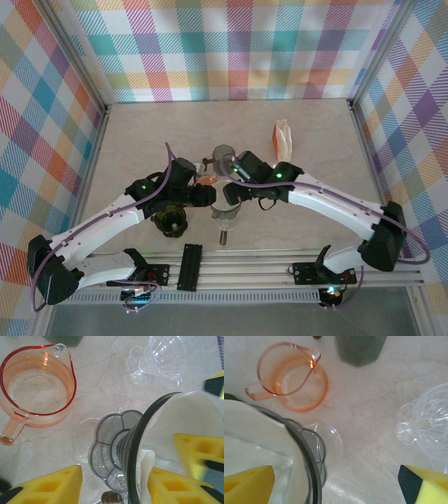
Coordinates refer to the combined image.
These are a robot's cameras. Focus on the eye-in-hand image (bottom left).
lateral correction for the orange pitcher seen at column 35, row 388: left
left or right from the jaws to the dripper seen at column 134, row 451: right
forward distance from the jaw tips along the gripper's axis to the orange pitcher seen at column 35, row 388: 6 in
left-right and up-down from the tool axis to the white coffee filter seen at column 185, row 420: right: 3 in, up: 1 in
